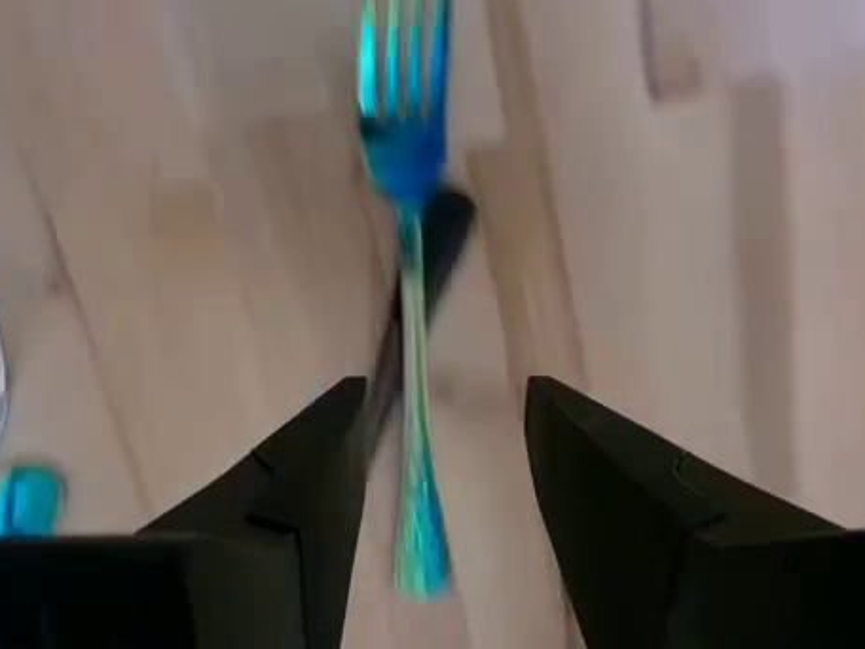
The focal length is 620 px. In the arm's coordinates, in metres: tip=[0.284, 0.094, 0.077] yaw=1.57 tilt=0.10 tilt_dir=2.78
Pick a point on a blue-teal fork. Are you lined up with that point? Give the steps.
Blue-teal fork: pixel (410, 289)
Going straight down, the gripper lands at: (428, 293)
Offset right in the picture ≈ -0.006 m
Offset up in the picture ≈ 0.001 m
Picture right, in the arm's axes = (cos(yaw), sin(yaw)) = (cos(1.57), sin(1.57)) = (0.001, 1.000)
Picture up, in the arm's axes = (-sin(yaw), cos(yaw)) = (-1.000, 0.001)
Move = offset right × picture right + offset up × picture up = -0.006 × (0.001, 1.000) + 0.001 × (-1.000, 0.001) = (-0.001, -0.006) m
New position = tip + move = (0.284, 0.094) + (-0.001, -0.006) = (0.283, 0.088) m
Length of the move = √((-0.001)² + (-0.006)²) = 0.006 m
Lined up (within 0.02 m)? 0.006 < 0.02, so yes
